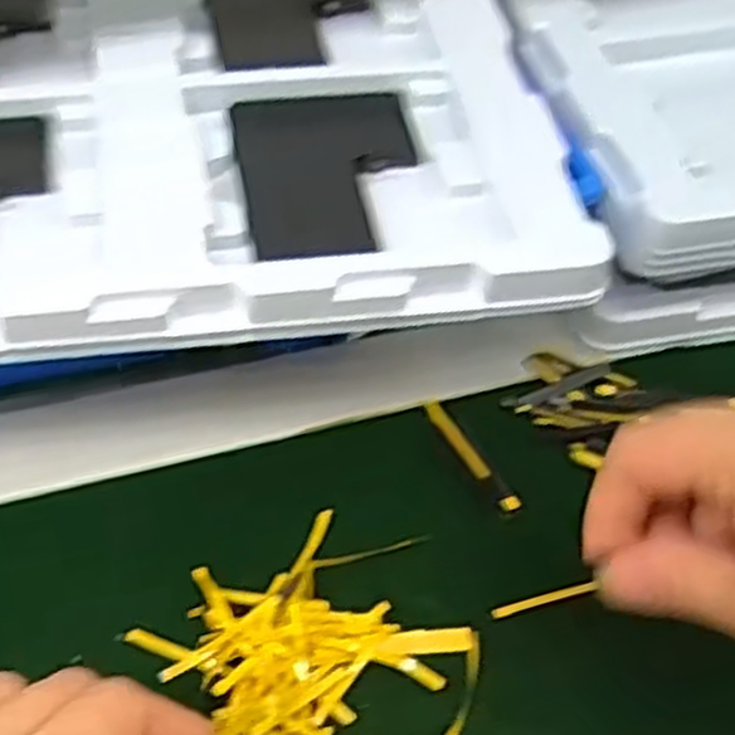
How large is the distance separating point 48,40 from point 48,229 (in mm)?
108

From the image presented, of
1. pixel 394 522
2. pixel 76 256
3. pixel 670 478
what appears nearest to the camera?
pixel 670 478

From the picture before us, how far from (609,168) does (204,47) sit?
159mm

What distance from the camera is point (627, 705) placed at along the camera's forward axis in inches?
11.65

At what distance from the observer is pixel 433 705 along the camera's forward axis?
0.947 ft

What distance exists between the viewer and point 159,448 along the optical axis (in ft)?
1.158

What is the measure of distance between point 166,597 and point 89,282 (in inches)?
4.15

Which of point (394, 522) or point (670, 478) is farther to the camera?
point (394, 522)

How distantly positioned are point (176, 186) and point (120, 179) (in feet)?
0.066

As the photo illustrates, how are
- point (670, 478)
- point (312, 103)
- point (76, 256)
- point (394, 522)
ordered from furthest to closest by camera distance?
point (312, 103)
point (394, 522)
point (76, 256)
point (670, 478)

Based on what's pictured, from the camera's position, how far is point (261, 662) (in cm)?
28.3

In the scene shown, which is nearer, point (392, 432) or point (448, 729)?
point (448, 729)

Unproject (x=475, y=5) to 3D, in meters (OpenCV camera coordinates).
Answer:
(0.040, -0.141, 0.410)

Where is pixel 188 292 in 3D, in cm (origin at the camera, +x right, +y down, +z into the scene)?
(-5.5, -2.3, 29.1)

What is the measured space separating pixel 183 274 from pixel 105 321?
0.028 metres

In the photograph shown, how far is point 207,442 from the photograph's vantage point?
356 mm

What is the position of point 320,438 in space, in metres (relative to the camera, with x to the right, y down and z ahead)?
(-0.018, 0.027, 0.358)

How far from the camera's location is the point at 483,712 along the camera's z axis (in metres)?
0.289

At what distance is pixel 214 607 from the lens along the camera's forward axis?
29.8cm

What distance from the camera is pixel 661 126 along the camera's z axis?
39.1 cm

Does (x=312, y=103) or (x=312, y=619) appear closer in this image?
(x=312, y=619)

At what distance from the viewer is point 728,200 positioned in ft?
1.202

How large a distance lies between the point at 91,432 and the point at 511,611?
16.9 centimetres
